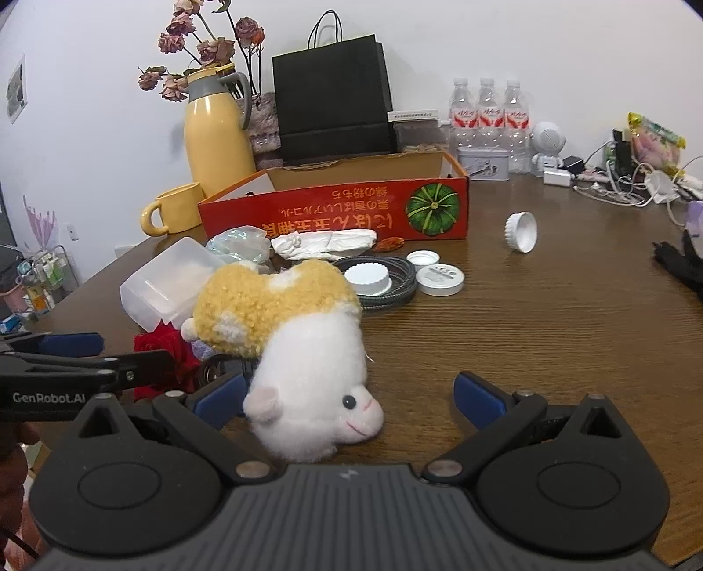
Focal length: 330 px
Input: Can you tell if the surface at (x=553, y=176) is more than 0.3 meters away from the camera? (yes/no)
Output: yes
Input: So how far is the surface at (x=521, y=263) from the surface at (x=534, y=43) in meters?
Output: ~0.649 meters
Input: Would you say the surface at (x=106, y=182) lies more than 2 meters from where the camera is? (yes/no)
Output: no
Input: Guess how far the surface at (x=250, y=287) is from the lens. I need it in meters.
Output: ~0.184 meters
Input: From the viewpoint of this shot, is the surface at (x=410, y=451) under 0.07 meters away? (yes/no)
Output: no
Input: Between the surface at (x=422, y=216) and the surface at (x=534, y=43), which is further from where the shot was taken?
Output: the surface at (x=534, y=43)
